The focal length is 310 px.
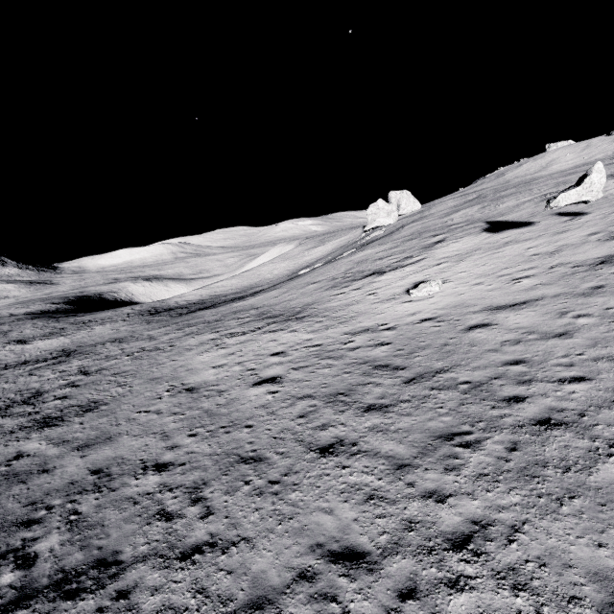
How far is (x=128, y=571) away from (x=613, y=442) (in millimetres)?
11319

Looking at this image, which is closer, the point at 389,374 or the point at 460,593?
the point at 460,593

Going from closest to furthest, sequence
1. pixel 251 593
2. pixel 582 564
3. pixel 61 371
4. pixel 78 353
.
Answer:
pixel 582 564
pixel 251 593
pixel 61 371
pixel 78 353

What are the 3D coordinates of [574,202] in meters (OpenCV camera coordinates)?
(15.33, -5.97, 17.61)

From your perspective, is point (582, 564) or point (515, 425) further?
point (515, 425)

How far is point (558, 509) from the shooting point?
5.87m

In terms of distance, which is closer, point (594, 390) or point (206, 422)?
point (594, 390)

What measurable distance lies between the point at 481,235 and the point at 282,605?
2822cm

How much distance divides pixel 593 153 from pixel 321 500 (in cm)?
10587

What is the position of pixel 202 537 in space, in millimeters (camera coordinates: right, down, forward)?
(-2497, 5534, 7363)

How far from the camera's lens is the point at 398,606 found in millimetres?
5141

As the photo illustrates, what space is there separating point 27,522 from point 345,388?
1092 centimetres

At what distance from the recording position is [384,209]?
218ft

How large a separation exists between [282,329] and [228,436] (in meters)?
10.9

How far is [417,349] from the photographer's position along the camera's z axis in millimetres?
13234

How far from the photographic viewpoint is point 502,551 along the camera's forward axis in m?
5.50

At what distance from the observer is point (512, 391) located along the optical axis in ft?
30.3

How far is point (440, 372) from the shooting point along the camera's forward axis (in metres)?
11.2

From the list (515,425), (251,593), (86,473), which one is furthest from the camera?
(86,473)

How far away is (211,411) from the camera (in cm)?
1331

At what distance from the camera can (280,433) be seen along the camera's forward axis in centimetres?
1052

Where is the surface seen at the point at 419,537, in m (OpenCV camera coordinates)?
(2.24, 4.59, 6.10)

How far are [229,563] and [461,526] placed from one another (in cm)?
489
